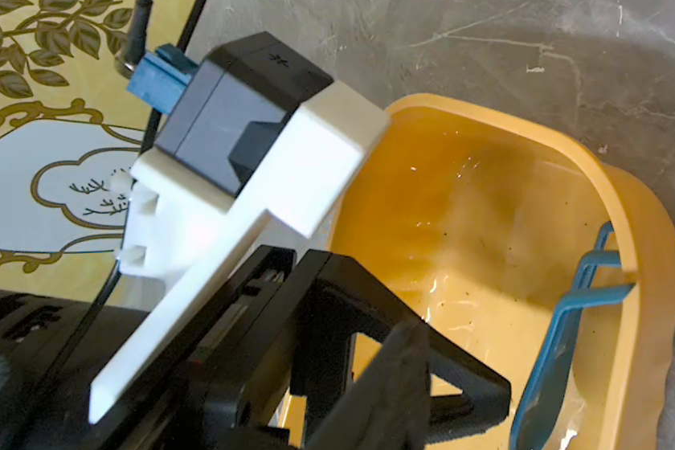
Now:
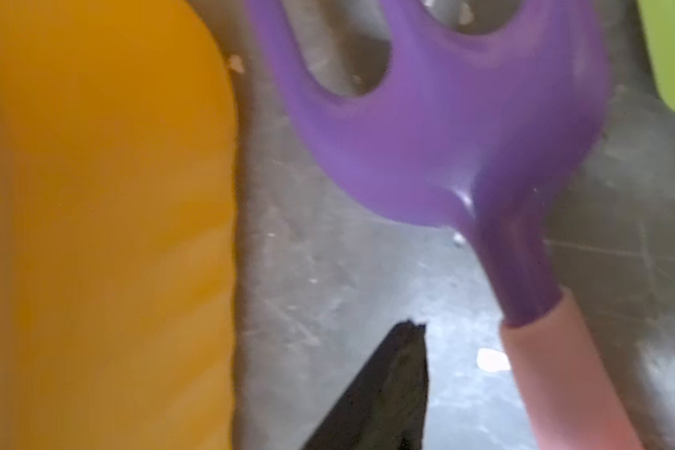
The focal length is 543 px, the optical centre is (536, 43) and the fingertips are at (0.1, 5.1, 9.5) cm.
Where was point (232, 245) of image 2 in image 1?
[667, 374]
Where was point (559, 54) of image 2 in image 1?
out of view
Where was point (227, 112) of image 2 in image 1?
out of view
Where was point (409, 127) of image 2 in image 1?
out of view
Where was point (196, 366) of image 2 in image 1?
out of view
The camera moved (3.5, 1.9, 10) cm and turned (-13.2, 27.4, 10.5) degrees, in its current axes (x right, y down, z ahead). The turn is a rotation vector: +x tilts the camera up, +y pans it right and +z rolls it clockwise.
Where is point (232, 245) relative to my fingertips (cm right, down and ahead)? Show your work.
Same point in image 1: (667, 374)
Lens distortion: small
With the camera's turn undone = (667, 374) rotated by (13.2, -27.4, -10.5) degrees = (444, 213)
Parallax in x = 444 - 232 = 212 px
Pixels from centre = 444 - 536 = -92 px
Depth = (focal length * move right - pixels from centre * move ahead) / parallax = (543 * 3.5 - (-92) * 10) / 212 = (1900.5 - (-920)) / 212 = 2820.5 / 212 = 13.3 cm
Right of the camera: about -7.5 cm
Down from the camera: about 4.6 cm
From the fingertips = (right, down, depth) - fingertips = (-7.5, 4.6, 13.3) - (0.1, 5.1, 9.5) = (-7.6, -0.5, 3.8) cm
Would the fingertips close on that exact spot? no
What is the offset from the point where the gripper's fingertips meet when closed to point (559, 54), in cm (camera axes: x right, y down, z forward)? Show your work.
Same point in image 1: out of view, so can't triangulate
Estimated depth: about 10.4 cm
Right of the camera = (x - centre x) * depth / focal length = (559 - 536) * 10.4 / 543 = 0.4 cm
Down from the camera = (y - centre y) * depth / focal length = (54 - 43) * 10.4 / 543 = 0.2 cm
From the fingertips = (right, down, depth) - fingertips = (0.4, 0.2, 10.4) - (0.1, 5.1, 9.5) = (0.3, -4.9, 0.9) cm
Would the fingertips close on that exact spot? no
